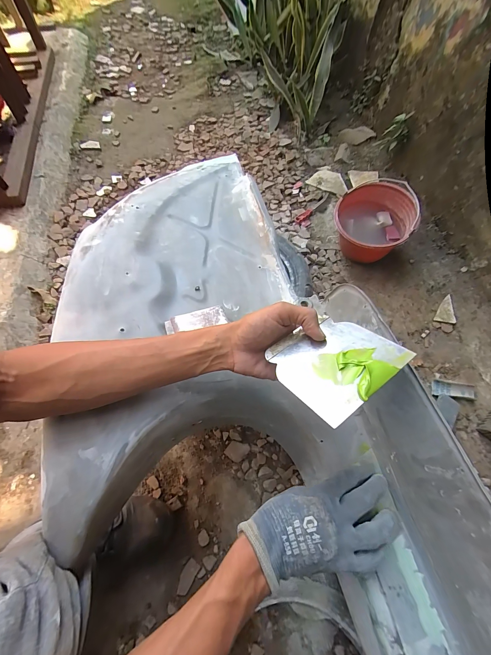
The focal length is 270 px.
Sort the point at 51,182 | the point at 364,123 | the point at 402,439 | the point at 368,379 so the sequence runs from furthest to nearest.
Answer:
the point at 364,123, the point at 51,182, the point at 402,439, the point at 368,379

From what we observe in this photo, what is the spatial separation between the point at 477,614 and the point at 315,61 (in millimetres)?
1735

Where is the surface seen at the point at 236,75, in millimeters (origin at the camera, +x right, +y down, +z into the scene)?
(-48, -1353, 1474)

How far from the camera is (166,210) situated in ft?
1.878

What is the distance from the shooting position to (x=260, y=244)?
544mm

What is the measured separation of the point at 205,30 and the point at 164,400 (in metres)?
2.314

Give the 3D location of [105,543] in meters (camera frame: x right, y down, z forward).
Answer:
(-0.271, 0.418, 0.533)

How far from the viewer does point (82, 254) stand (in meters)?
0.484

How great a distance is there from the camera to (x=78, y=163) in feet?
3.770

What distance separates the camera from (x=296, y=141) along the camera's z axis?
1.251 m

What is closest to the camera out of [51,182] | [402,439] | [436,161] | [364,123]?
[402,439]

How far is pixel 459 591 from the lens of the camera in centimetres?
28.1

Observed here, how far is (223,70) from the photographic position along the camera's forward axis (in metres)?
1.469

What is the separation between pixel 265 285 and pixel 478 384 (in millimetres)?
710

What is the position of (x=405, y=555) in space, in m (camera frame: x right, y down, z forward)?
(0.192, 0.274, 0.330)

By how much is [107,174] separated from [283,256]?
860 mm

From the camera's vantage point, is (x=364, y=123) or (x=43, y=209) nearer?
(x=43, y=209)

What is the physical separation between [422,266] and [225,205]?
716 millimetres

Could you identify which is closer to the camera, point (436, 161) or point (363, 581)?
point (363, 581)

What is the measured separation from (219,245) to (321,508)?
0.457 metres

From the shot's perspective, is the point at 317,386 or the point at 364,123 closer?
the point at 317,386

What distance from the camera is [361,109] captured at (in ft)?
3.872

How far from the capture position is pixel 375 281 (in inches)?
37.00
